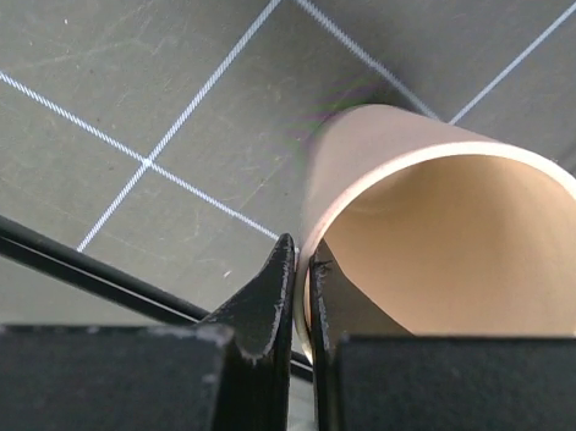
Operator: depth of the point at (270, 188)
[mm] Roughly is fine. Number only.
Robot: 258
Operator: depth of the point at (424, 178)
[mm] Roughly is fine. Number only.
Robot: 224
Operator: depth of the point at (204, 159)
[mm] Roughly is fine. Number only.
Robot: 244
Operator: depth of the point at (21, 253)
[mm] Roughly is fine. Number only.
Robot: 269
